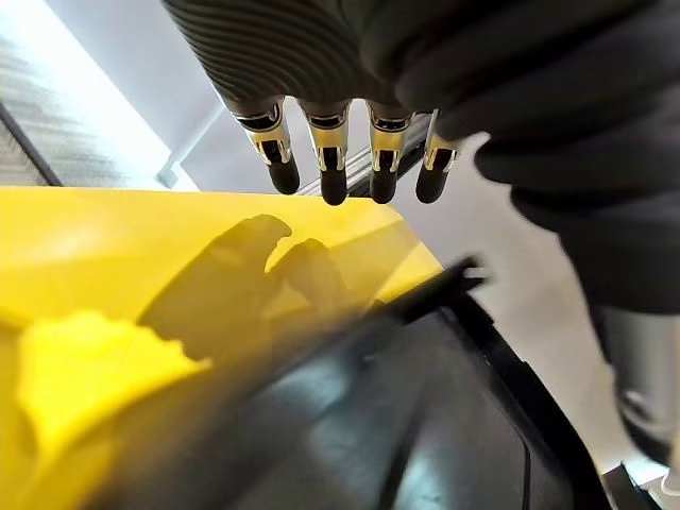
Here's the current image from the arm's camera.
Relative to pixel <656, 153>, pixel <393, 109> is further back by 0.057 m.
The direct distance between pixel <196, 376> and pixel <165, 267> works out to 0.040 m.
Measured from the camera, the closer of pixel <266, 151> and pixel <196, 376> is pixel <196, 376>.
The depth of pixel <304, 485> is 0.106 m.
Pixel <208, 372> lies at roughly 0.106 m from the camera.
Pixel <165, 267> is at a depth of 0.116 m.
